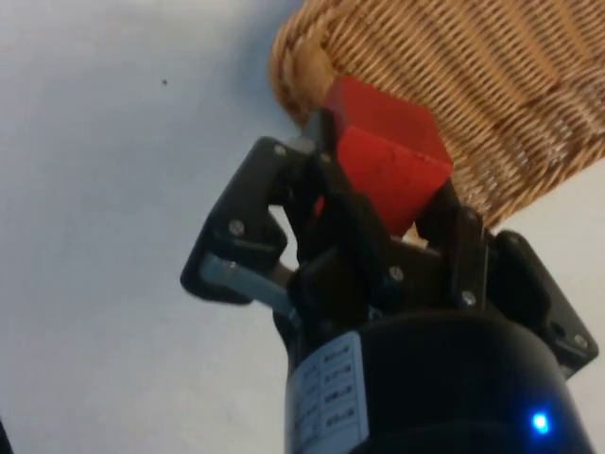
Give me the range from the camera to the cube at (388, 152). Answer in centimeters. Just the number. 20.6
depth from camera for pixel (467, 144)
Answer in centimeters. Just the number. 39.3
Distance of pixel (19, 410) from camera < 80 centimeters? Yep
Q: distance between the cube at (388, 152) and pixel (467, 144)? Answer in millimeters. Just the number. 206
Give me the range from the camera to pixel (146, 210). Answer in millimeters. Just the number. 417
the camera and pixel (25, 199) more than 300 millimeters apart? Yep
